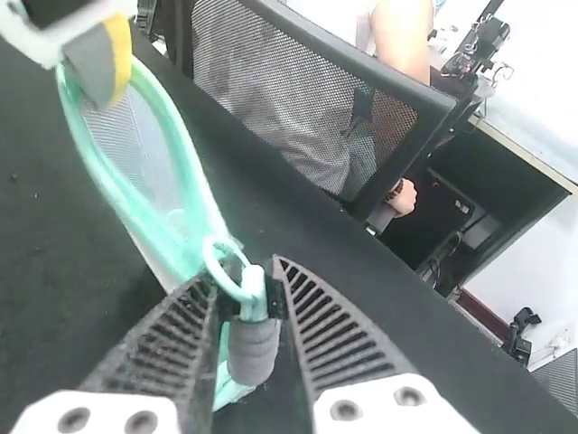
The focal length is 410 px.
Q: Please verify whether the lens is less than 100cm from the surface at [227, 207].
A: yes
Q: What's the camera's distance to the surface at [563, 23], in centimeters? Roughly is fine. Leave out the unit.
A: 130
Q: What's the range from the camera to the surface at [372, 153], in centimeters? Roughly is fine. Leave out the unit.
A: 61
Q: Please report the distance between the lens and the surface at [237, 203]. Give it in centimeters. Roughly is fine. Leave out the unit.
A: 47
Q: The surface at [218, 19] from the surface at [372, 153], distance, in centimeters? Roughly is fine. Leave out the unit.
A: 31
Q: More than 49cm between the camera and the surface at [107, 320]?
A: no
